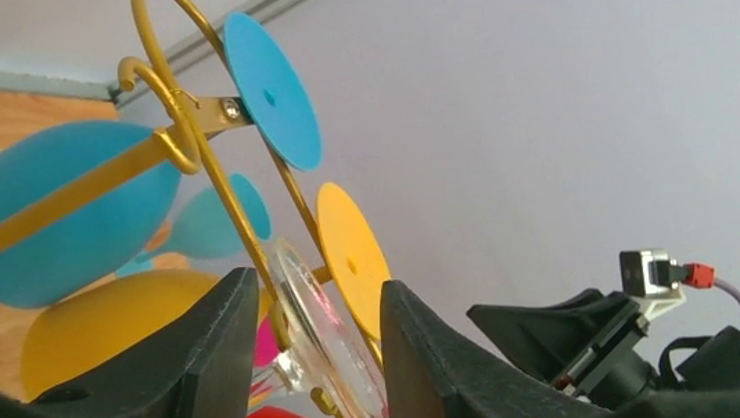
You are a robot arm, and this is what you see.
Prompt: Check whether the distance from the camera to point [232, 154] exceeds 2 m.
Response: no

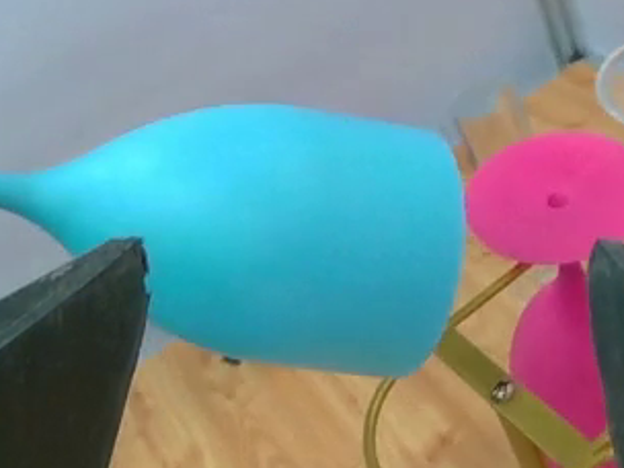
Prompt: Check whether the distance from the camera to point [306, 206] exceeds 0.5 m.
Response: no

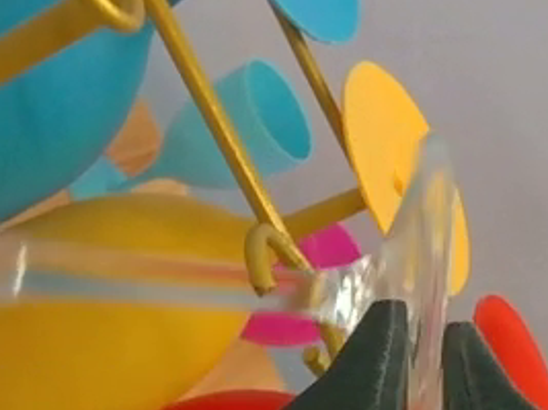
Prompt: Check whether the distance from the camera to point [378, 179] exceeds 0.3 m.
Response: no

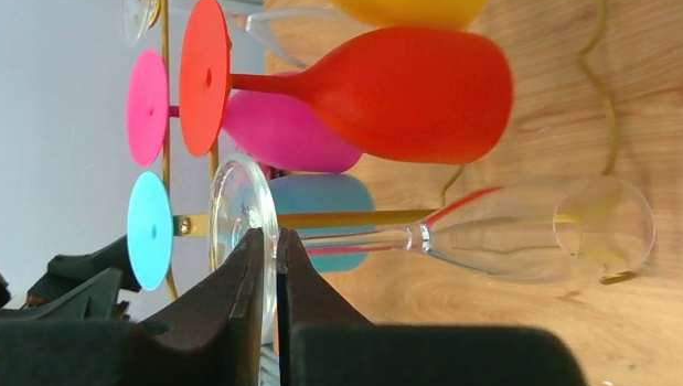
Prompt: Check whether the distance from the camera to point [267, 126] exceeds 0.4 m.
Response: no

